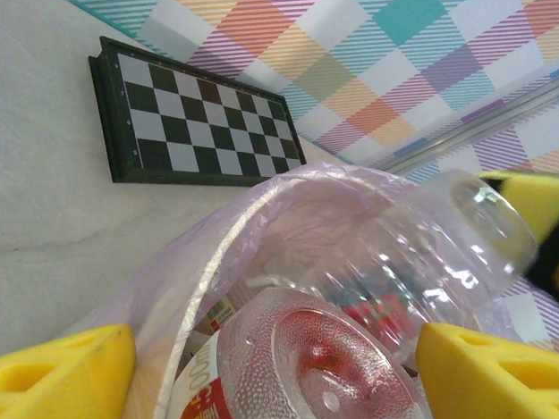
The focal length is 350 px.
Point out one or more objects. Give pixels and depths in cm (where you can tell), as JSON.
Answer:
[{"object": "red label", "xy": [212, 404]}, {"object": "checkerboard", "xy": [198, 115], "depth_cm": 49.7}]

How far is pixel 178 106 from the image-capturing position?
0.475m

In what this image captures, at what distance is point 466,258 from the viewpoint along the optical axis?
0.197 m

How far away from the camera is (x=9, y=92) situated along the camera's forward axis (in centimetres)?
36.1

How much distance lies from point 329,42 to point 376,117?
24.6cm

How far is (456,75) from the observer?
69.3 cm

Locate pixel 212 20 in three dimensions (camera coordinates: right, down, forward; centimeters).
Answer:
(-10.3, -28.8, 53.2)

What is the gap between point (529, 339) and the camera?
0.678 metres

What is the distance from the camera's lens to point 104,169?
40.7cm

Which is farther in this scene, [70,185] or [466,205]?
[70,185]

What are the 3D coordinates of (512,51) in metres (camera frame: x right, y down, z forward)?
(0.429, -0.292, 0.650)

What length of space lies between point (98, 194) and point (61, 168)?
4.6 centimetres

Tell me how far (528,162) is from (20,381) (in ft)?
2.987

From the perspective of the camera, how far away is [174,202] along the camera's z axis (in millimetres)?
463

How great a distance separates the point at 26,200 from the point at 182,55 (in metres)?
0.359

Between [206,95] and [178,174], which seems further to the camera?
[206,95]

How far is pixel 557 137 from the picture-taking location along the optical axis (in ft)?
2.390

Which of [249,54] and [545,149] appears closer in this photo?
[249,54]
